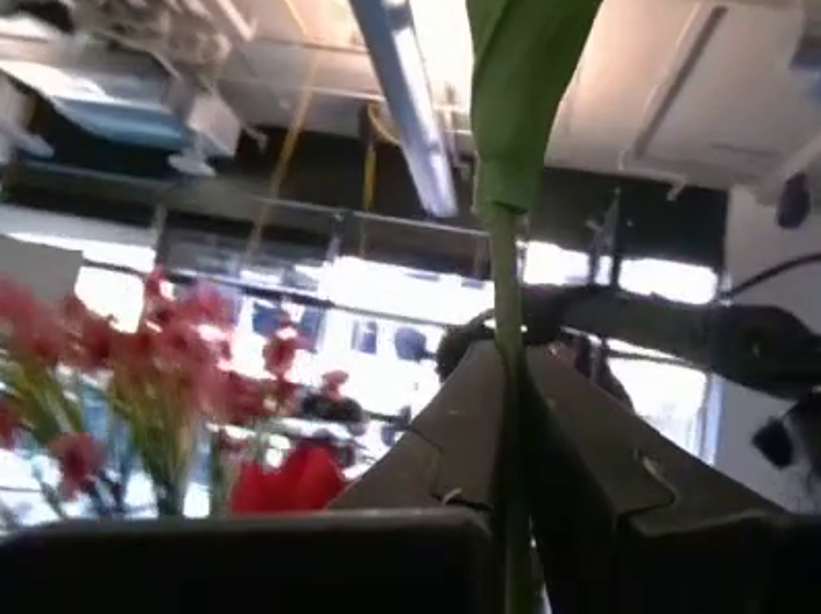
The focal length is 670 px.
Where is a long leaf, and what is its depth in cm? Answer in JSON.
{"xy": [530, 54], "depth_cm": 10.8}
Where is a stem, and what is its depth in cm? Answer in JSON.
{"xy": [511, 298], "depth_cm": 10.6}
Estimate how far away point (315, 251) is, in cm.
484.7
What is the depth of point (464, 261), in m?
4.743
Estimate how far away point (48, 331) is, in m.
0.414
